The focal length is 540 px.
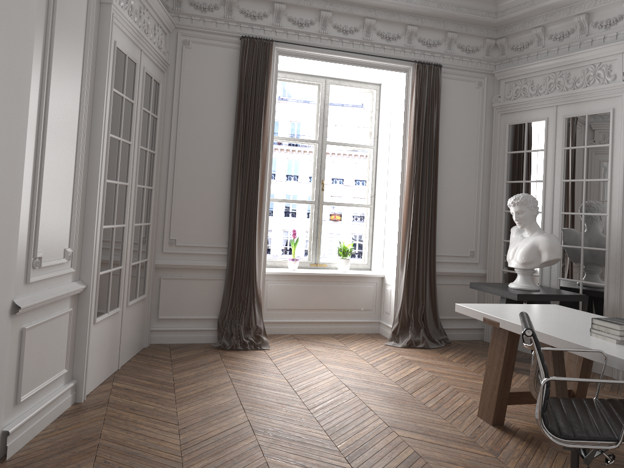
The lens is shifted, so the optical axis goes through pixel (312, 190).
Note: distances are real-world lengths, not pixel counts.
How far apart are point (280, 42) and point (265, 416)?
3658 millimetres

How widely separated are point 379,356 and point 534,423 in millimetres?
1765

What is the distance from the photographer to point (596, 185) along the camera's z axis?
5231 millimetres

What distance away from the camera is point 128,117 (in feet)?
14.1

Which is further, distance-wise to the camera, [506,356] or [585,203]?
[585,203]

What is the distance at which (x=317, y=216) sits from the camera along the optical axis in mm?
6465

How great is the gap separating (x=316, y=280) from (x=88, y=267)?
2966mm

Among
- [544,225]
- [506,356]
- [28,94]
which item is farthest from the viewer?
[544,225]

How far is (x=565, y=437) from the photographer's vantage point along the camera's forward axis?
2.20 m

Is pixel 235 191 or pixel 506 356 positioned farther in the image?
pixel 235 191

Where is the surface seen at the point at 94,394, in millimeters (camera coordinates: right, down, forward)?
(-1524, 1434, 3779)

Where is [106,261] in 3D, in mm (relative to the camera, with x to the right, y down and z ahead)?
(-1520, 524, 3981)

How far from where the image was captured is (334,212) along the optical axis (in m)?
9.48

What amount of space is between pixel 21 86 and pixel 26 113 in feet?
0.60

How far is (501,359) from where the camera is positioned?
357 cm

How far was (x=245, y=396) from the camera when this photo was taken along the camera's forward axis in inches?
154

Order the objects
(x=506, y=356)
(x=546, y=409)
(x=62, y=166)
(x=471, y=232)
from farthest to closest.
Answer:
(x=471, y=232) > (x=506, y=356) > (x=62, y=166) > (x=546, y=409)

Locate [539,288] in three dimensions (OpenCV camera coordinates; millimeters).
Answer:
(2149, 928, 5085)

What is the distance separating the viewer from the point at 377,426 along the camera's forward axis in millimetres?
3503

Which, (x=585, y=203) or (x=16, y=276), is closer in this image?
(x=16, y=276)

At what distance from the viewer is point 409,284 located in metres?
5.92

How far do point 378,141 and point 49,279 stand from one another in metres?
4.40

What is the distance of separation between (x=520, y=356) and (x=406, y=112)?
9.40 ft
